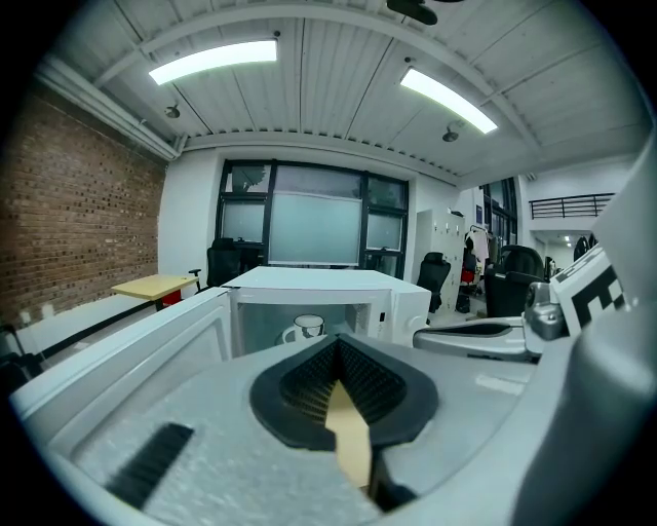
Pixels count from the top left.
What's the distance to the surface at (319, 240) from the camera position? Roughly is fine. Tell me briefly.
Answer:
About 2.7 metres from the camera.
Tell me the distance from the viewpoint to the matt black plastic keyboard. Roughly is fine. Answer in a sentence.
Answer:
I'd need a view that shows the matt black plastic keyboard, and this one doesn't.
